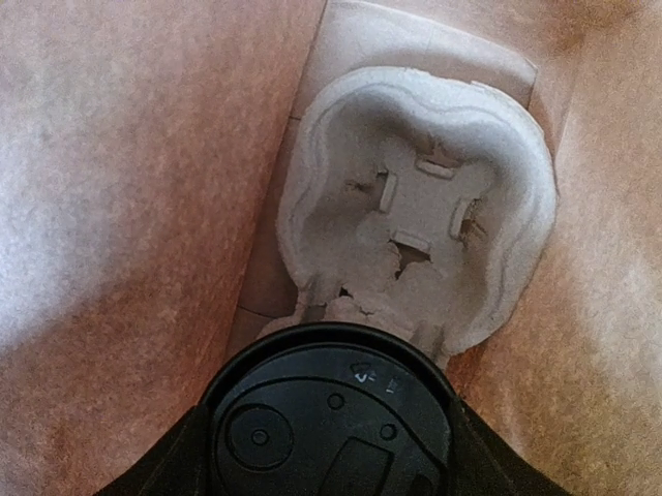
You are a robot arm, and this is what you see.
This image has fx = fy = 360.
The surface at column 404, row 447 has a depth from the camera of 3 in.
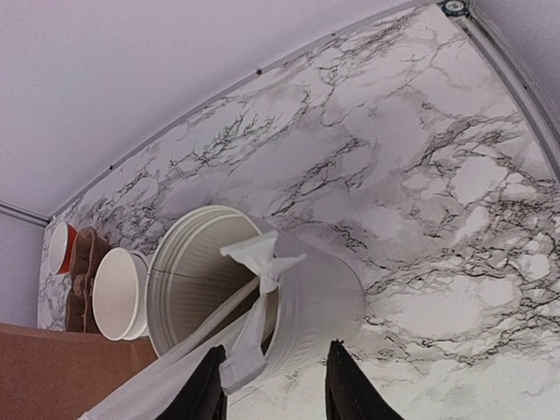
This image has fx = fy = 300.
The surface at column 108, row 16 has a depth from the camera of 12 in.
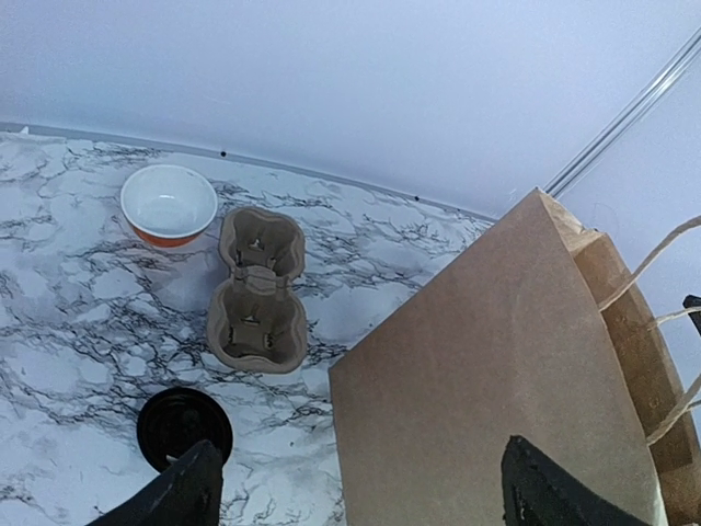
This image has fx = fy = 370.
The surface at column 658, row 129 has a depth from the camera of 24 in.
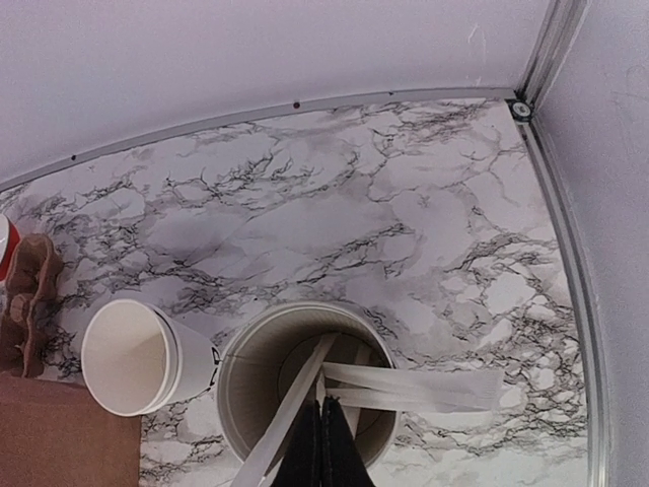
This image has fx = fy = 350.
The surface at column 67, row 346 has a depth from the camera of 14 in.
